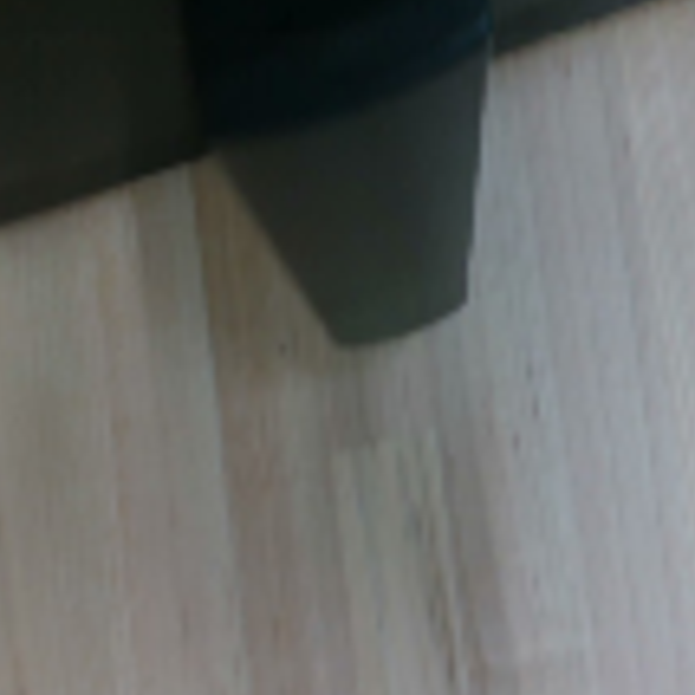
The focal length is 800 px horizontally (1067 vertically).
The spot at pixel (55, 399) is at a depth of 26.6 cm.
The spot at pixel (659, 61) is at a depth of 24.2 cm.
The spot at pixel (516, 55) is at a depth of 24.8 cm.
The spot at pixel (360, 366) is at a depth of 25.0 cm.
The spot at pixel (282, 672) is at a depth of 24.9 cm.
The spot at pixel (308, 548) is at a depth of 25.0 cm.
